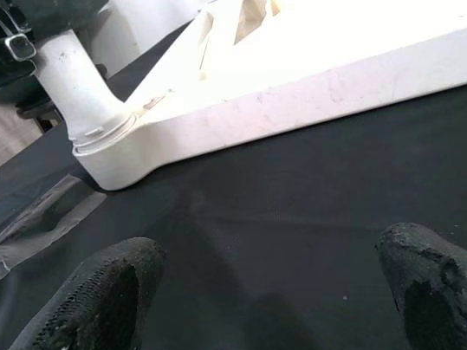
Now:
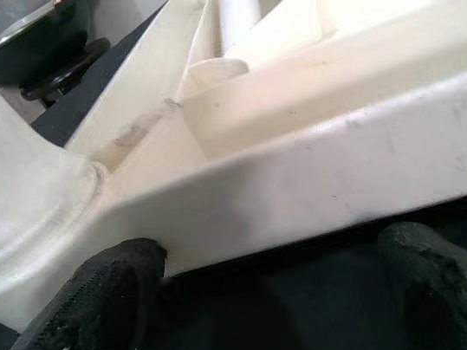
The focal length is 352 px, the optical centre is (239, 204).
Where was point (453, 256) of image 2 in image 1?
on the gripper
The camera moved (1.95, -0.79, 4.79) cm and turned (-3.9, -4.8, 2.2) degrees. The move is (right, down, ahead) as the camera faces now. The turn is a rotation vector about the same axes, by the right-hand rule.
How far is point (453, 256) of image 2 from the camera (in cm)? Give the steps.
Same point in image 1: it moves with the camera, so can't triangulate
Depth ≈ 6.9 cm
